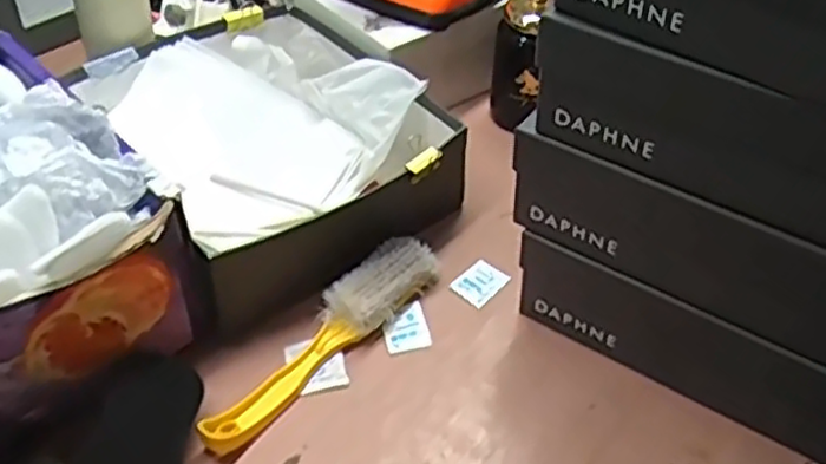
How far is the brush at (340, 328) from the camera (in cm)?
65.5
